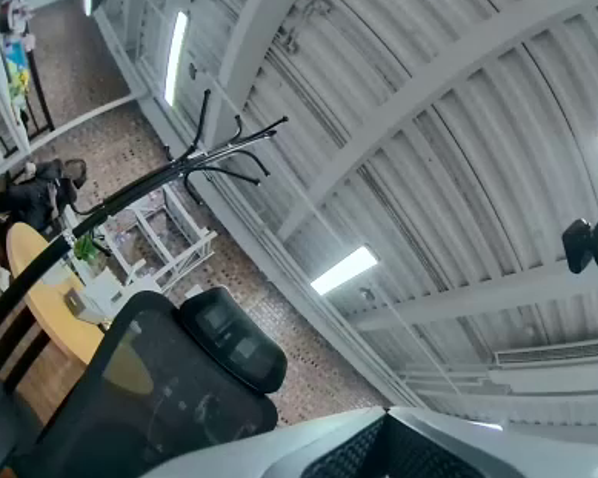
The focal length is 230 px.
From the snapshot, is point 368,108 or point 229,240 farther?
point 229,240

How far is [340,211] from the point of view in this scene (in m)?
2.65

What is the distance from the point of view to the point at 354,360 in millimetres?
3353

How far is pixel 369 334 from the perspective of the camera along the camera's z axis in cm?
331.6

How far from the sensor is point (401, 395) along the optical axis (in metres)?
3.06

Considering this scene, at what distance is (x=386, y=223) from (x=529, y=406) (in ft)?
10.88

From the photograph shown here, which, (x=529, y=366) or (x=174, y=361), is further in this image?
(x=529, y=366)

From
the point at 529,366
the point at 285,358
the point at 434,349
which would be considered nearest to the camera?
the point at 285,358

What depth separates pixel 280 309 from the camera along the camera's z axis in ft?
11.03

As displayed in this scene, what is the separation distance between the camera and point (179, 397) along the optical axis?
1.706 ft

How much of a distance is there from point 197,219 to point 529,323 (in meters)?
4.31

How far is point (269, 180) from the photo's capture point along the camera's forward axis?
10.804 feet

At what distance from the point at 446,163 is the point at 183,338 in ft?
6.31

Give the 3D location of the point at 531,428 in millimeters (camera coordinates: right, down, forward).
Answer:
(3415, 2906, 1595)

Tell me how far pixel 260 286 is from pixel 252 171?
5.300 ft

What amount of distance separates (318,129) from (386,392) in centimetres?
400.3

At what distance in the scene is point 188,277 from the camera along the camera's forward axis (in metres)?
3.08

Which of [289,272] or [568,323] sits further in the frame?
[289,272]

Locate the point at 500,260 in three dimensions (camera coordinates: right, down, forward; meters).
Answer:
(1.684, 0.112, 1.486)

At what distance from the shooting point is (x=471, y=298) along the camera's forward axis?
1684 millimetres

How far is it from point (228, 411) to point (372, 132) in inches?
72.55

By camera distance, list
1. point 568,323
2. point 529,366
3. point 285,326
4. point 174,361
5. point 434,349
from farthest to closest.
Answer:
point 285,326, point 434,349, point 529,366, point 568,323, point 174,361

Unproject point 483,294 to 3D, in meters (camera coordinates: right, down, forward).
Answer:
(1.621, 0.448, 1.588)
